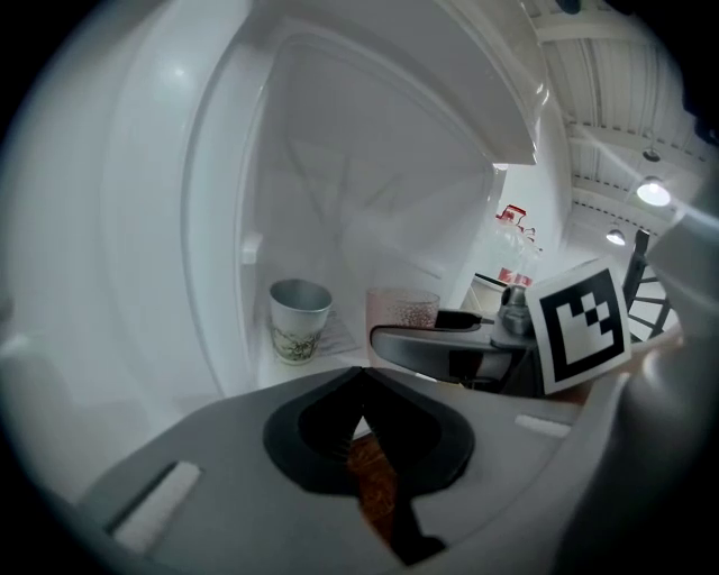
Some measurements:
> I'm checking: the open cabinet @ x=338, y=201 further than 10 centimeters from the camera?
yes
> How far do you reckon the open cabinet @ x=338, y=201 is from point x=280, y=157? Measure in centimetres.
10.8 centimeters
> Depth to point x=333, y=198, please. Measure in centimetres.
24.5 centimeters
